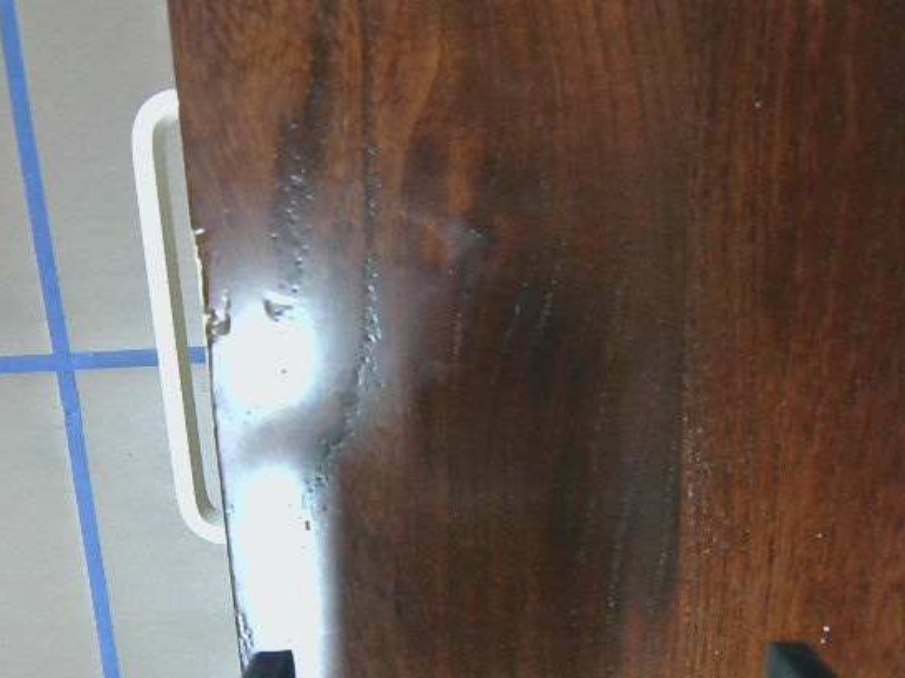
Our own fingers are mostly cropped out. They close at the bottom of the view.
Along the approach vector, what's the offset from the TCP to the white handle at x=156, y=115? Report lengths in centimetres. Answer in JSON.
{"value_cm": 12.3}
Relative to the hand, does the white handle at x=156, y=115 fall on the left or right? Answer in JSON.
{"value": "left"}
